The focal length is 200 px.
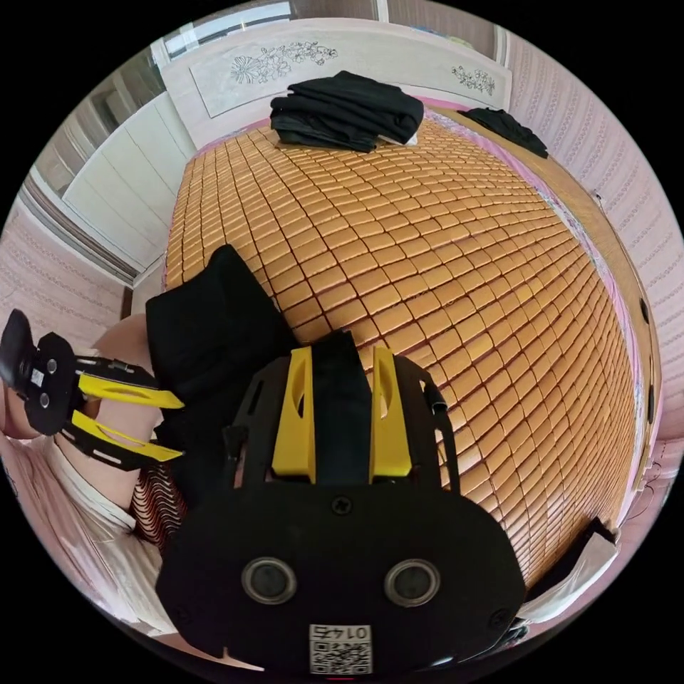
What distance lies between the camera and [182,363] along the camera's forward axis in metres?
0.18

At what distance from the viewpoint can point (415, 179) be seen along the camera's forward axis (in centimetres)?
23.5

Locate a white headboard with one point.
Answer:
[342, 53]

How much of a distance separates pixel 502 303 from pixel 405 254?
0.425 ft

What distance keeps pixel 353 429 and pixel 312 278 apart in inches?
5.92

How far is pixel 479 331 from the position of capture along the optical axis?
0.590ft

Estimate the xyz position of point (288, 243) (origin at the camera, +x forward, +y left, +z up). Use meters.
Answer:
(0.211, 0.063, 0.122)

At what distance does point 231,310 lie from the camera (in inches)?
7.36

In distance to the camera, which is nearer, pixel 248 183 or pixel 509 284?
pixel 509 284

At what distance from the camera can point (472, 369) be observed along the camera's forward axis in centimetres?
17.2

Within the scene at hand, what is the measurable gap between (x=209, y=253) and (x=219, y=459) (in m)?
0.25

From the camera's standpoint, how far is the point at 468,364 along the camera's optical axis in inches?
6.79

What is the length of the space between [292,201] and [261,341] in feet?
0.67

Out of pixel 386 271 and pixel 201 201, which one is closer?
pixel 386 271

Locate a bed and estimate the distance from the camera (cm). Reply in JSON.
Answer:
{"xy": [457, 249], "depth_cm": 20.2}

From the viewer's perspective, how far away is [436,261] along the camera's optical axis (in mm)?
198

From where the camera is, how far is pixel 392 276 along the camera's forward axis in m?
0.19

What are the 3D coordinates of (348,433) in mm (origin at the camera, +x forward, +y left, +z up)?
(160, -5, -72)

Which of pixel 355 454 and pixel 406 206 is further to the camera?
pixel 406 206
